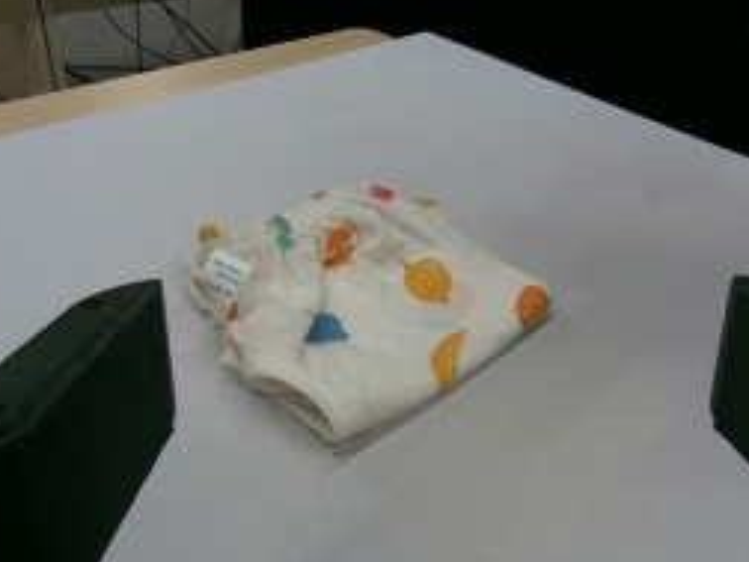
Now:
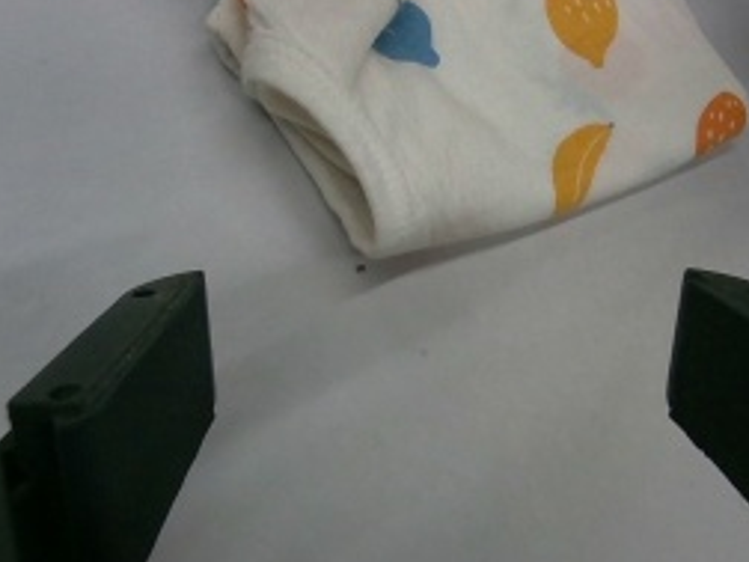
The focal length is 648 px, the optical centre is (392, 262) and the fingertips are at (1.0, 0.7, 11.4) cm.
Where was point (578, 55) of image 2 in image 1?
[431, 302]
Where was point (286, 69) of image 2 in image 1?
[262, 365]
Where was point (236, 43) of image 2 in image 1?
[238, 365]
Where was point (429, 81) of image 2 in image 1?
[344, 347]
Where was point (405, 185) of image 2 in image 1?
[339, 398]
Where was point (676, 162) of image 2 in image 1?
[511, 334]
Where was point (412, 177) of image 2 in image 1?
[342, 393]
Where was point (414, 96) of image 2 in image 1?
[336, 356]
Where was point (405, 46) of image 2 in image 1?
[326, 334]
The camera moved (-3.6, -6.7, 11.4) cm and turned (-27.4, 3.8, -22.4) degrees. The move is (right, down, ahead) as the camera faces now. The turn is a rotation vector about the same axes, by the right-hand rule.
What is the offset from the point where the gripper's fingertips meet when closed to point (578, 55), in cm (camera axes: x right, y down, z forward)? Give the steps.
In image 1: (431, 302)
Lens distortion: small
Without the rotation = (431, 302) rotated by (27.4, -3.8, 22.4) degrees = (434, -11)
Shift in x = 434 - 578 = -144 px
Pixels from centre = 434 - 392 = 42 px
Depth = (focal length * move right - pixels from centre * move ahead) / shift = (648 * (-3.6) - 42 * 11.4) / (-144) = (-2332.8 - 478.8) / (-144) = -2811.6 / (-144) = 19.5 cm
Right of the camera = (x - centre x) * depth / focal length = (578 - 392) * 19.5 / 648 = 5.6 cm
Down from the camera = (y - centre y) * depth / focal length = (55 - 262) * 19.5 / 648 = -6.2 cm
From the fingertips = (right, down, depth) - fingertips = (5.6, -6.2, 19.5) - (1.0, 0.7, 11.4) = (4.6, -6.9, 8.1) cm
Between the fingers? no
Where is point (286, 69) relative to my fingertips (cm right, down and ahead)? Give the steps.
In image 1: (262, 365)
Lens distortion: small
Without the rotation = (262, 365) rotated by (27.4, -3.8, 22.4) degrees = (240, -19)
Shift in y = -19 - 69 = -88 px
Pixels from centre = -19 - 262 = -281 px
Depth = (focal length * move down - pixels from centre * move ahead) / shift = (648 * (-6.7) - (-281) * 11.4) / (-88) = (-4341.6 - (-3203.4)) / (-88) = -1138.2 / (-88) = 12.9 cm
Right of the camera = (x - centre x) * depth / focal length = (286 - 392) * 12.9 / 648 = -2.1 cm
Down from the camera = (y - centre y) * depth / focal length = (69 - 262) * 12.9 / 648 = -3.8 cm
From the fingertips = (right, down, depth) - fingertips = (-2.1, -3.8, 12.9) - (1.0, 0.7, 11.4) = (-3.1, -4.5, 1.5) cm
Between the fingers? no
